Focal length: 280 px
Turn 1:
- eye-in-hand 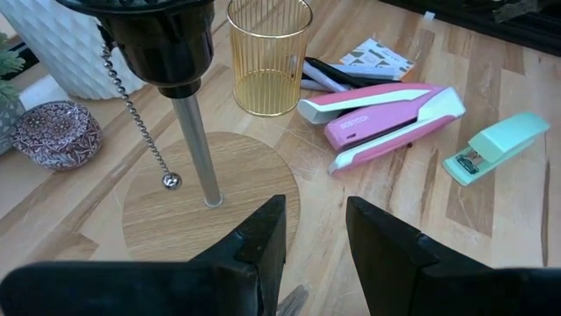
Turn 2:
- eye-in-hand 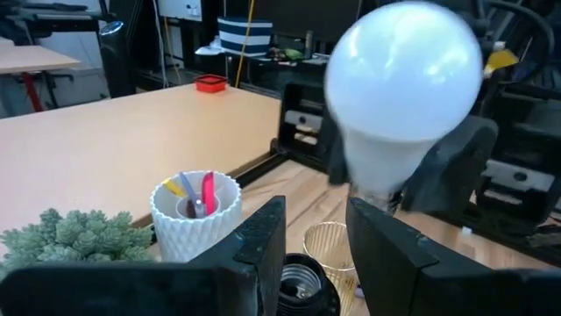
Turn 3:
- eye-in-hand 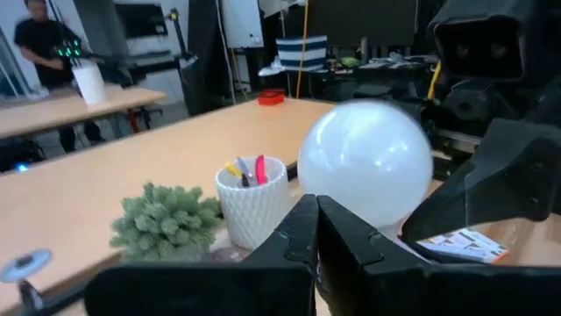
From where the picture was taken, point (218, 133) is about forty-three inches away.
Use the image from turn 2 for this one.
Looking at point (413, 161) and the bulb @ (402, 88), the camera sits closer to the bulb @ (402, 88).
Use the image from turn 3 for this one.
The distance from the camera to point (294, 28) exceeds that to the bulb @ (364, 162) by one hundred thirty-one inches.
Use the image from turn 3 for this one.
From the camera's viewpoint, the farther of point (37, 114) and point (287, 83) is point (287, 83).
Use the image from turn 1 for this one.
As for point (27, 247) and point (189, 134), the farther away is point (27, 247).
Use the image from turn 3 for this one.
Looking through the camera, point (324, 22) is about one hundred twenty-two inches away.
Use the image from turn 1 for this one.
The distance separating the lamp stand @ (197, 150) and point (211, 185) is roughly two inches.
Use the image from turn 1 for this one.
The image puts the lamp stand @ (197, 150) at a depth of seven inches.
